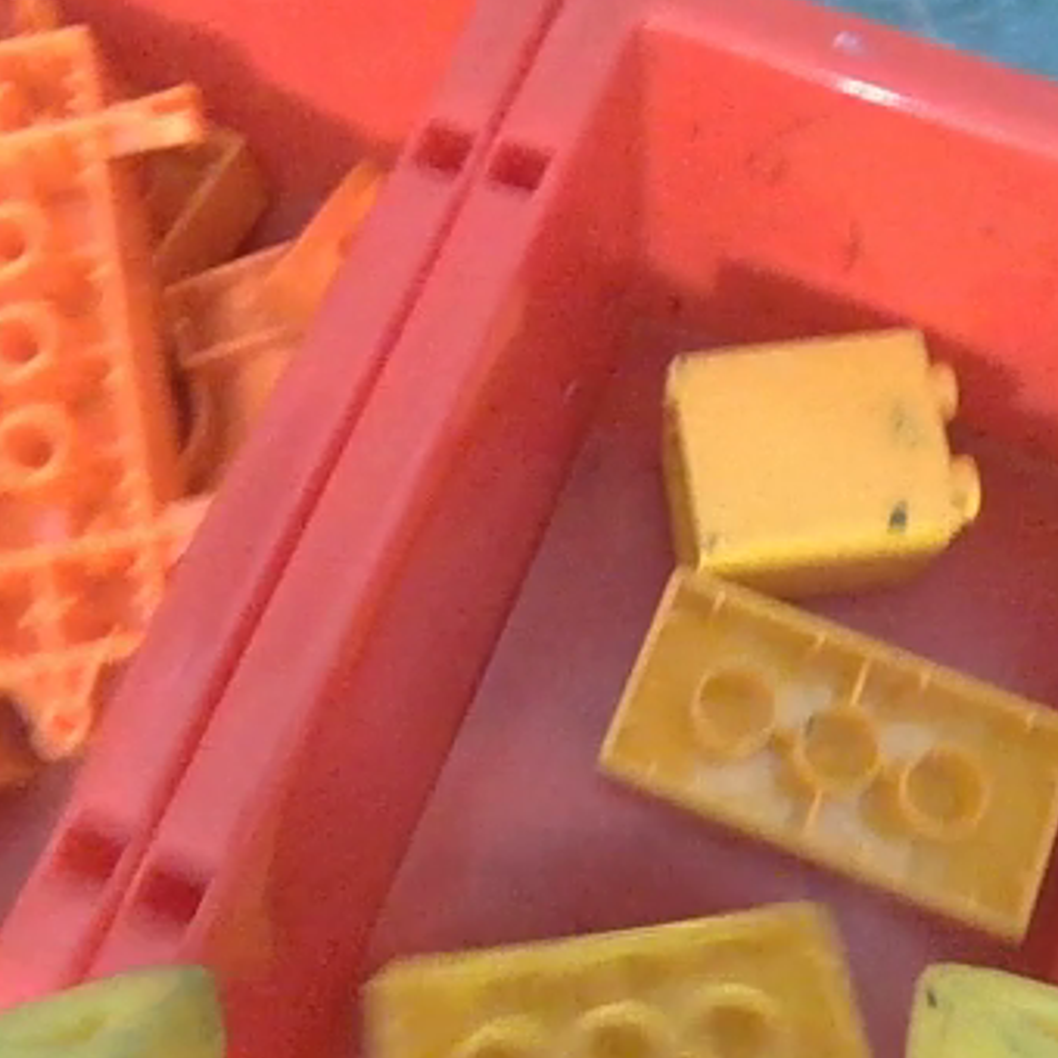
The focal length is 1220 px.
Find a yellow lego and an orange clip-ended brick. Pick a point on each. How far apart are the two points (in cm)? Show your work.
Yellow lego: at (795, 732), depth ≈ 17.6 cm
Orange clip-ended brick: at (35, 378), depth ≈ 17.2 cm
Offset across the image ≈ 12.0 cm
Depth offset = 17.6 − 17.2 = 0.4 cm
Straight-line distance = √(offset across the image² + depth offset²) = √(12.0² + 0.4²) = 12.0 cm
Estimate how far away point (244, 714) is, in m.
0.126
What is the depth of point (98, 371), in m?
0.175
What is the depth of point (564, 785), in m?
0.198
